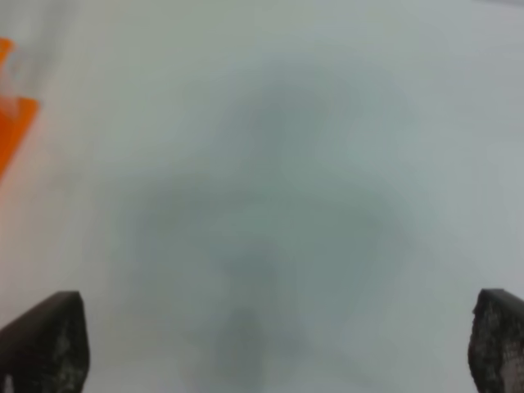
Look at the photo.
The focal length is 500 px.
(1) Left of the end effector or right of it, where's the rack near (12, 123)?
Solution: Left
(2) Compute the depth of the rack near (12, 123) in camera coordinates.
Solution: Roughly 0.294 m
